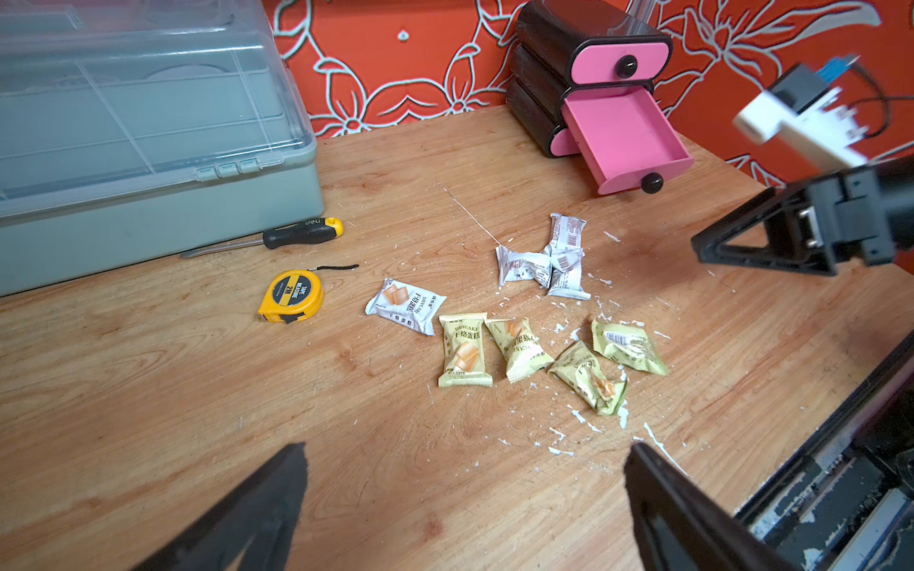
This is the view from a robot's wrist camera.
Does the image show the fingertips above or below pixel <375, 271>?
below
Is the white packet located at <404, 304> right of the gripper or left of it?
left
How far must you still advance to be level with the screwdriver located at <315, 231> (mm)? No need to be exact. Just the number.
336
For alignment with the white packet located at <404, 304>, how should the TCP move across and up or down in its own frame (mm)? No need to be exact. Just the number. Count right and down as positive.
[-64, 104]
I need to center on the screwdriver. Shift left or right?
left
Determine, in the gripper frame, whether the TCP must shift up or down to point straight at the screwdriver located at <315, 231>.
down
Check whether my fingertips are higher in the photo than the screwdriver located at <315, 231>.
no
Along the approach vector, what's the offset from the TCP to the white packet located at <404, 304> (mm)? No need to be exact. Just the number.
251
